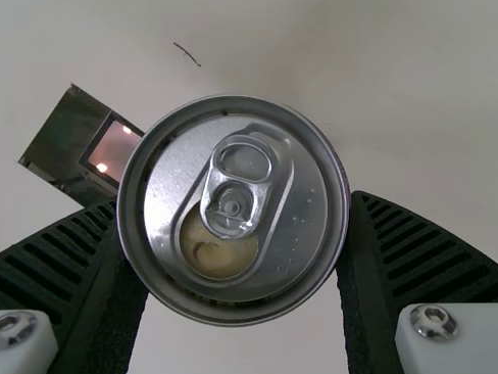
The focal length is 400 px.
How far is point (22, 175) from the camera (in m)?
0.248
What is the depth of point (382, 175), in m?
0.246
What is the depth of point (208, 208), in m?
0.093
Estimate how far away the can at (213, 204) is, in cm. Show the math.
True size ≈ 5.5 cm
Endpoints: (122, 174), (341, 247)
Size in pixels = √((341 − 122)² + (247 − 174)²) = 231 px
Depth = focal length × true size ÷ size in pixels = 400 × 5.5 ÷ 231 = 9.5 cm
